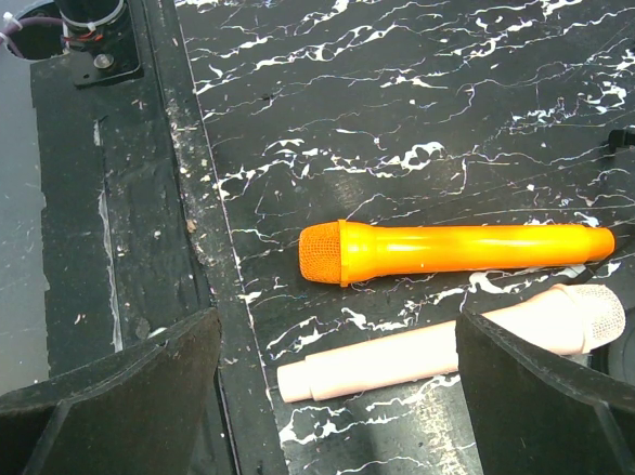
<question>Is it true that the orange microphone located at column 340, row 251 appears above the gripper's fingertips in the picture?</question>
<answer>yes</answer>
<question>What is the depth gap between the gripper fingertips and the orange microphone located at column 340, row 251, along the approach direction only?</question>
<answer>around 11.6 cm</answer>
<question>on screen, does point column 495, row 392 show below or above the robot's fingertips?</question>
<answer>below</answer>
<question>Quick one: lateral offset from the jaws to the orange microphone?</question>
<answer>0.2 cm right</answer>
